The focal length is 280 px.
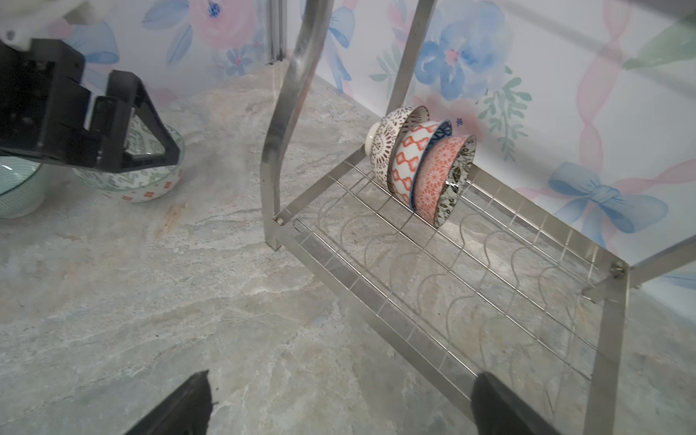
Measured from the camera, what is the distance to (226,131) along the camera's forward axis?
1.543 feet

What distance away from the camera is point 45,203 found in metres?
0.337

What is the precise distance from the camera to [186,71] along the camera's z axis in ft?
1.802

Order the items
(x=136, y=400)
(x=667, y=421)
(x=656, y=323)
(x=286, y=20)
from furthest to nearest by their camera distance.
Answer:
(x=286, y=20)
(x=656, y=323)
(x=667, y=421)
(x=136, y=400)

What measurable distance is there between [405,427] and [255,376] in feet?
0.520

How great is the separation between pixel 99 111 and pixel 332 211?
0.901 feet

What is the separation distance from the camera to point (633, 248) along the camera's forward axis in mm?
442

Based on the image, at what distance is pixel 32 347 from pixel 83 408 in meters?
0.081

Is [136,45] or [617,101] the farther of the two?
[136,45]

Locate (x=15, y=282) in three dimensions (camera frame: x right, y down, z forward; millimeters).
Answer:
(-350, 64, 280)

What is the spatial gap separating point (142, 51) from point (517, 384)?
0.720m

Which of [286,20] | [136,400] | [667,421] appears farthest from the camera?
[286,20]

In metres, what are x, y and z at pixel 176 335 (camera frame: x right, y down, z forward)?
(-0.179, 0.115, 0.280)

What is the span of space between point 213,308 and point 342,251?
0.168 metres

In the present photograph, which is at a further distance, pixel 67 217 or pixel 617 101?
pixel 617 101

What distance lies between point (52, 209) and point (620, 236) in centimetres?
80.5

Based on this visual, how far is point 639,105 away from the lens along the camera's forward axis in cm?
36.4

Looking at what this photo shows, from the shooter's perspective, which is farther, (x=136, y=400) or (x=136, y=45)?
(x=136, y=45)

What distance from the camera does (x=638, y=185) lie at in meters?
0.403

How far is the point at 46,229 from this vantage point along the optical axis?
31.9 centimetres

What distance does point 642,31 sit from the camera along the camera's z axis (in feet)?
1.097

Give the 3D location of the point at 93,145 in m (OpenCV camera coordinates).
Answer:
(-0.166, -0.044, 0.179)

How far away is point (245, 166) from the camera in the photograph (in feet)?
1.421
